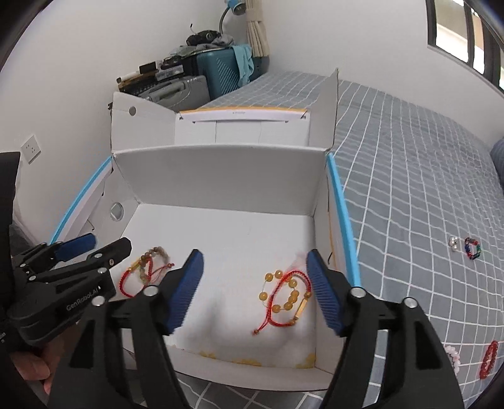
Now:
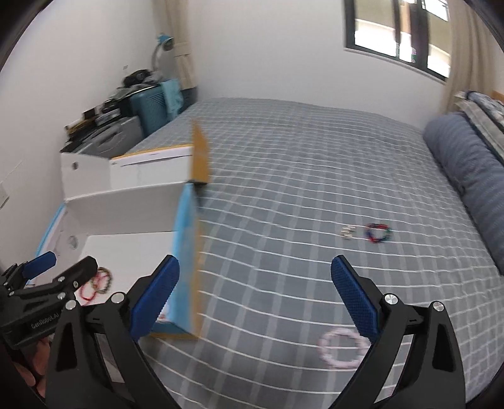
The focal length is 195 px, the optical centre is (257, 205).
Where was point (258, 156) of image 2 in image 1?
[354, 139]
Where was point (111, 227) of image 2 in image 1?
[178, 197]
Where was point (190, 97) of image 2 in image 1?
[261, 66]
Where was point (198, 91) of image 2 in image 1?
[269, 61]
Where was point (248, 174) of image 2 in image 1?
[352, 156]
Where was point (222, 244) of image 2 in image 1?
hidden
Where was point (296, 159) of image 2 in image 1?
[394, 151]
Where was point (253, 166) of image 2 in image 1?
[354, 149]
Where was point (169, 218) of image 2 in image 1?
[278, 195]
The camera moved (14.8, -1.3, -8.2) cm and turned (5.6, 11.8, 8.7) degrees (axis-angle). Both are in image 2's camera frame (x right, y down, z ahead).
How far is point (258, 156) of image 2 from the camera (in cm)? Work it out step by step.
Match in image 1: (354, 139)
Lens distortion: too large to triangulate
Depth ≈ 65.0 cm
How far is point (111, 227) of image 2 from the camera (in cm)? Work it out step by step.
Match in image 1: (178, 197)
Lens distortion: too large to triangulate
Depth ≈ 35.5 cm
